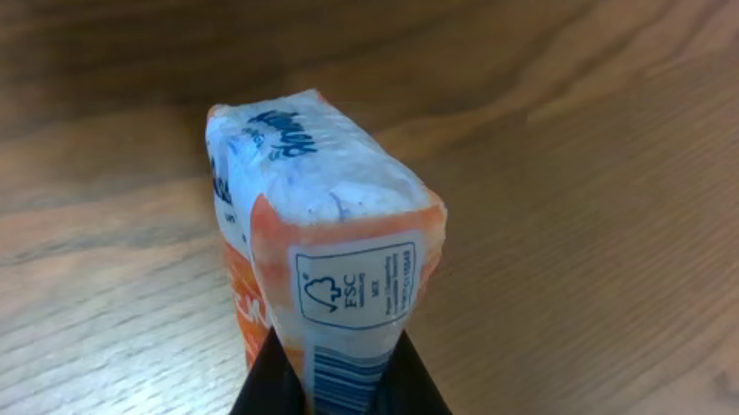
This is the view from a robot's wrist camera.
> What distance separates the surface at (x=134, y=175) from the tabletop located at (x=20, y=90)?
1.6in
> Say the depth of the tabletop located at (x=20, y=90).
5.5in
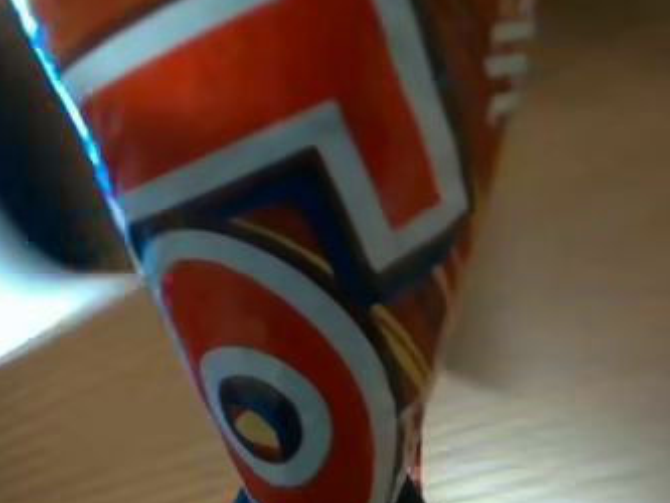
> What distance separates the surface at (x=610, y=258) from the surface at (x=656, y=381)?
1.4in
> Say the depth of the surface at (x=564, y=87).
6.9in
